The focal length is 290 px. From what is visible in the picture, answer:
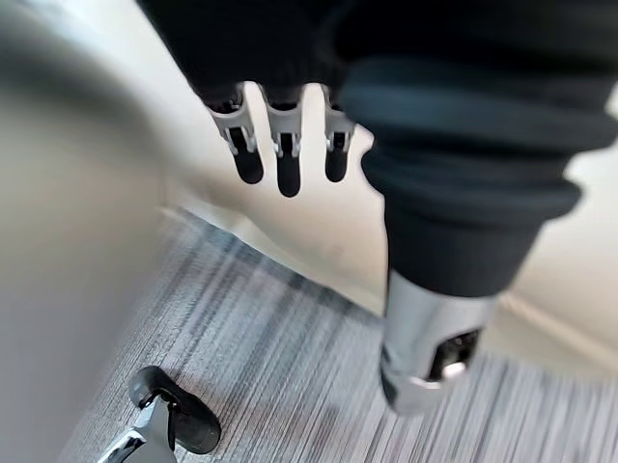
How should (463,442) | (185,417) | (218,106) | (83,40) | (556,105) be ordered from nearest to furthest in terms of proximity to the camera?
(556,105) → (218,106) → (83,40) → (185,417) → (463,442)

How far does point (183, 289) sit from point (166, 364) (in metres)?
0.136

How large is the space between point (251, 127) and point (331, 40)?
96mm

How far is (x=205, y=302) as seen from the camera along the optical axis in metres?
0.568

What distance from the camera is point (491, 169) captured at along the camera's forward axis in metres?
0.052

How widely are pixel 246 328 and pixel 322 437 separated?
27.6cm

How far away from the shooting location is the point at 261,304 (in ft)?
1.969

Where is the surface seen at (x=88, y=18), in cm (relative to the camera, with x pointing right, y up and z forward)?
(-16.8, 16.1, 21.0)

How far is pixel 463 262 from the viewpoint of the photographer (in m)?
0.060

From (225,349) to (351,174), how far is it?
479mm

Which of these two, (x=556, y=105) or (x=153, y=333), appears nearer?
(x=556, y=105)

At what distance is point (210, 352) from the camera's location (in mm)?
560

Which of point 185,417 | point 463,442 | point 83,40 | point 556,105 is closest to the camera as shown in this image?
point 556,105

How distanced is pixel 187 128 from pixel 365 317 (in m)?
0.540

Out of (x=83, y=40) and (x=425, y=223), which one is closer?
(x=425, y=223)

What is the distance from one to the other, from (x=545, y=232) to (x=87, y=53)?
1.244ft

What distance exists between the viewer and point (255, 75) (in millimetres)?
74

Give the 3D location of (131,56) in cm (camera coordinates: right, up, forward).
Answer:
(-14.0, 13.7, 21.8)

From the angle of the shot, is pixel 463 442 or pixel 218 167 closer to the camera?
pixel 218 167

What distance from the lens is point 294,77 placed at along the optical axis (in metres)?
0.072

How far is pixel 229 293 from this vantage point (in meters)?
0.584

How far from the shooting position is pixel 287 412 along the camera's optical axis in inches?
23.13

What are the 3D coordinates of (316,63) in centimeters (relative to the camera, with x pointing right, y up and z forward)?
(0.0, 3.9, 6.5)
